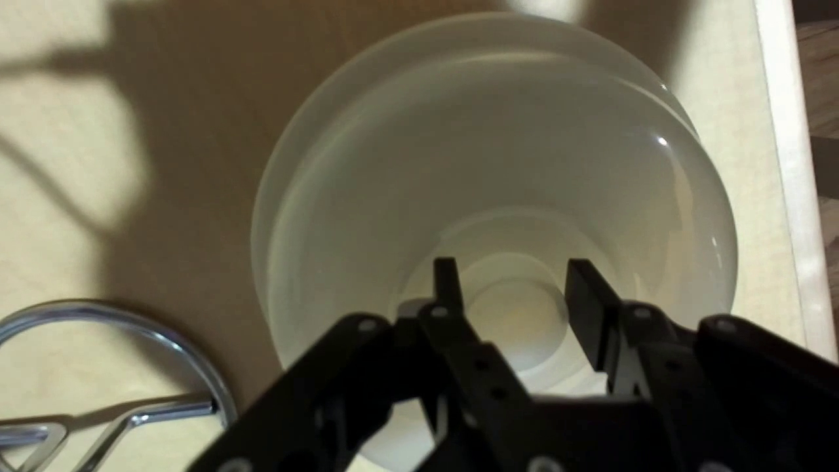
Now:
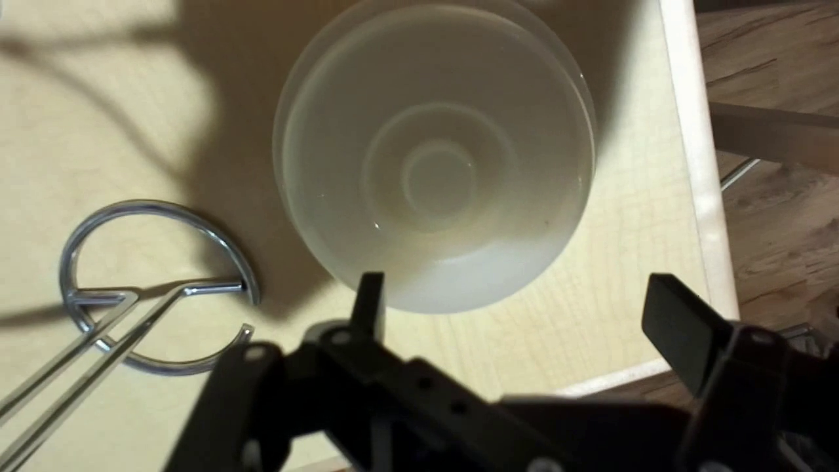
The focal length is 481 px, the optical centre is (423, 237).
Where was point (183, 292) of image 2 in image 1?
[131, 421]
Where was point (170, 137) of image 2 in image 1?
[106, 216]
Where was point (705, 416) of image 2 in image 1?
on the gripper
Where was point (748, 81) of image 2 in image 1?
hidden
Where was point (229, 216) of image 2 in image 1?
[192, 315]
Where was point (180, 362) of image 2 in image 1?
out of view
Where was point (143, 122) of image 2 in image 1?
[66, 197]
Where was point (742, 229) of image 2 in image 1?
hidden
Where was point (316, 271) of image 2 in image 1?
hidden
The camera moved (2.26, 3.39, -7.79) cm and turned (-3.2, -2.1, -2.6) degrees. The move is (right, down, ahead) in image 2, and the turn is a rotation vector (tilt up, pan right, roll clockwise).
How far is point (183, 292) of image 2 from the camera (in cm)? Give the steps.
Same point in image 1: (131, 421)
Lens distortion: small
Corrected for the turn = (131, 421) rotated by (3.2, 2.1, 2.6) degrees = (153, 375)
Disparity in y = 375 - 292 = 83 px
Pixels from centre = 375 - 237 = 138 px
Depth = (focal length * move down - pixels from centre * move ahead) / disparity = (481 * 3.39 - 138 * (-7.79)) / 83 = (1630.59 - (-1075.02)) / 83 = 2705.61 / 83 = 32.6 cm
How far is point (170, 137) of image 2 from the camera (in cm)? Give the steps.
Same point in image 1: (106, 216)
Lens distortion: small
Corrected for the turn = (106, 216) rotated by (3.2, 2.1, 2.6) degrees = (131, 176)
Disparity in x = 131 - 170 = -39 px
Pixels from centre = 131 - 423 = -292 px
Depth = (focal length * move right - pixels from centre * move ahead) / disparity = (481 * 2.26 - (-292) * (-7.79)) / (-39) = (1087.06 - 2274.68) / (-39) = -1187.62 / (-39) = 30.5 cm
